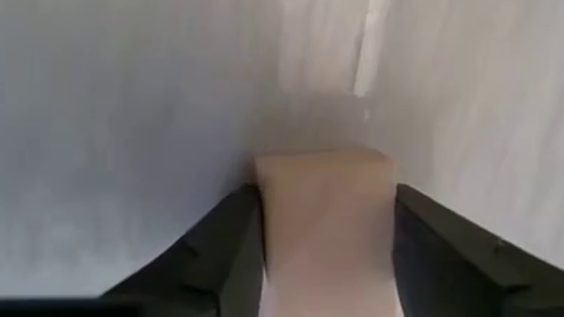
- sensor-to-natural wood block located at (324, 244) distance: 10.0 cm.
- 3D distance between the spot at pixel (358, 286) and the natural wood block located at (324, 244): 1.3 cm.
- viewer distance to the spot at pixel (16, 234): 9.8 cm.
- the spot at pixel (128, 90) depth value: 9.5 cm.
- measured depth of the spot at pixel (470, 145): 11.0 cm.
